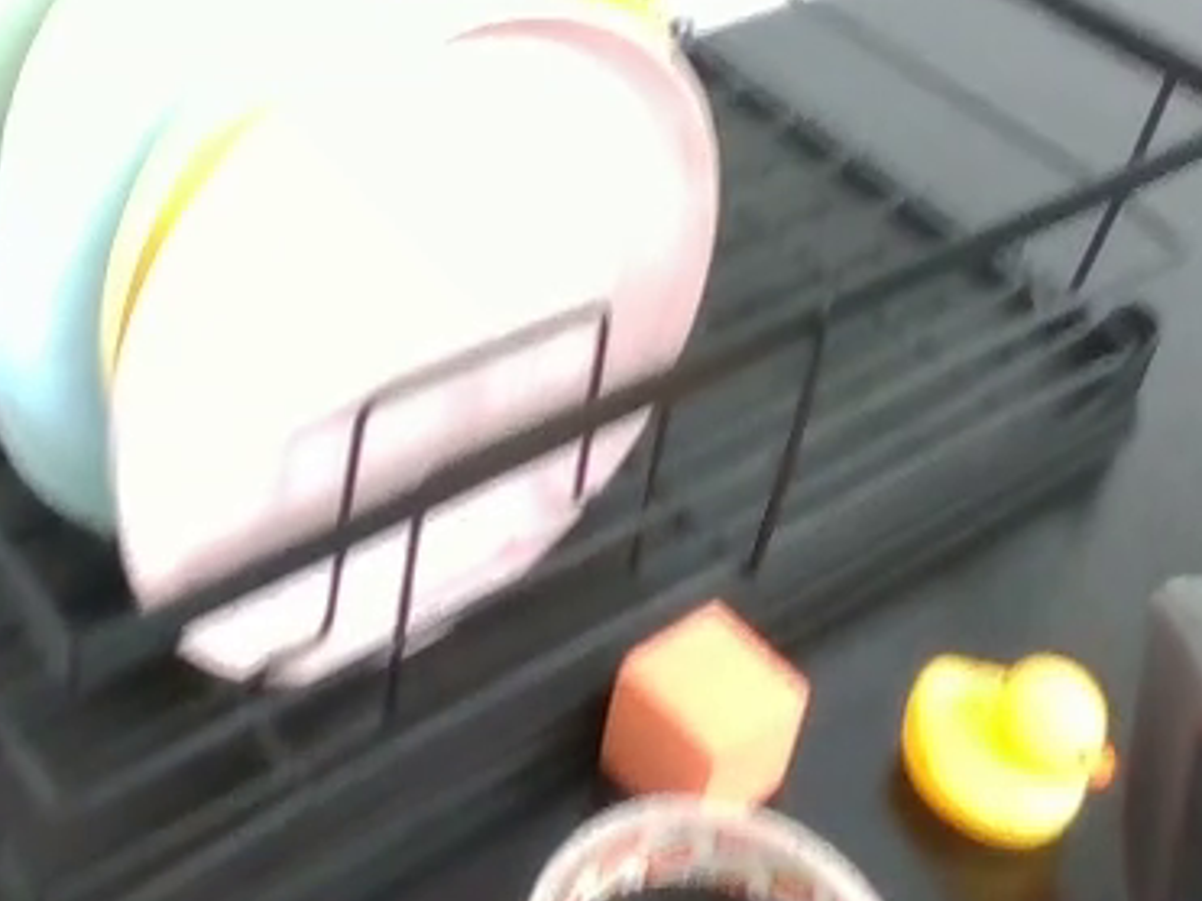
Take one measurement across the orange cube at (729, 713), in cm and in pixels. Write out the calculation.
Real span ≈ 5.0 cm
Edges: (617, 681), (798, 733)
Apparent span = sqrt((798 - 617)^2 + (733 - 681)^2) = 188 px
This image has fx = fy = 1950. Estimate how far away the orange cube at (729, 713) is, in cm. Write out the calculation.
Distance = focal length * real span / apparent span = 1950 * 5.0 / 188 = 51.9 cm
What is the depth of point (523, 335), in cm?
54.1
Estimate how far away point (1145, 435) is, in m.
0.69
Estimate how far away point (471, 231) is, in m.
0.52
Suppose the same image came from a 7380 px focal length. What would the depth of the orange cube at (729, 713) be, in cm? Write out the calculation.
Distance = focal length * real span / apparent span = 7380 * 5.0 / 188 = 196.3 cm
